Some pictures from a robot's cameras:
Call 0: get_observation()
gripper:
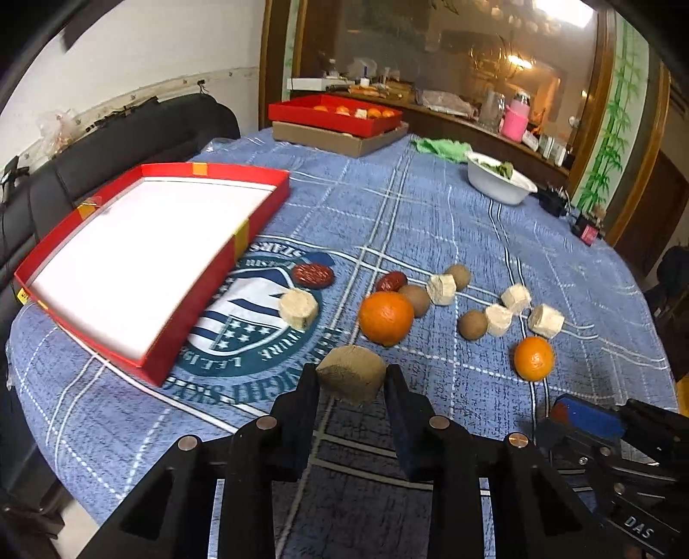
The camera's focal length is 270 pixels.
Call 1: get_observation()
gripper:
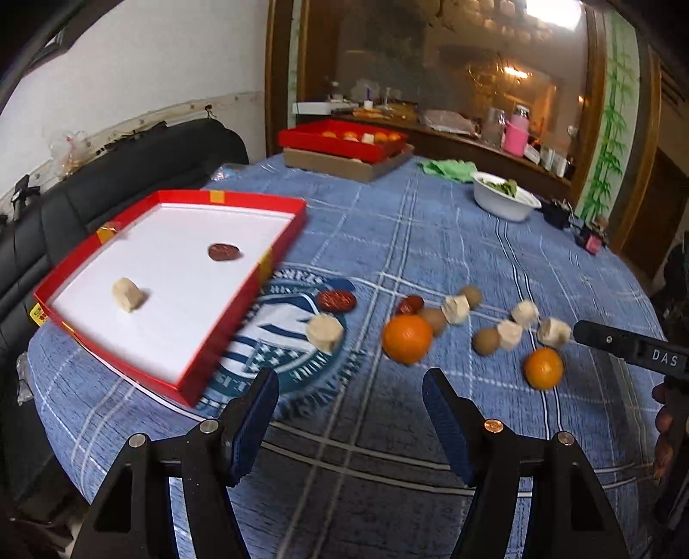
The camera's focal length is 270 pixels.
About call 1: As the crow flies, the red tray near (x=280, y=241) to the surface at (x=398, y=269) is 120 mm.
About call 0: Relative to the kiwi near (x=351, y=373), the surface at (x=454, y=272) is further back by 98 mm.
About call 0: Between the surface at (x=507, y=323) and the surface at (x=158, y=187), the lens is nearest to the surface at (x=507, y=323).
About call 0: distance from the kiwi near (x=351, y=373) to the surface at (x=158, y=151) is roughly 1244 mm
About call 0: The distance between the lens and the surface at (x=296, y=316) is 165 mm.
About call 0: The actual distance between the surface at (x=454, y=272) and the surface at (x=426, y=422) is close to 156 mm.
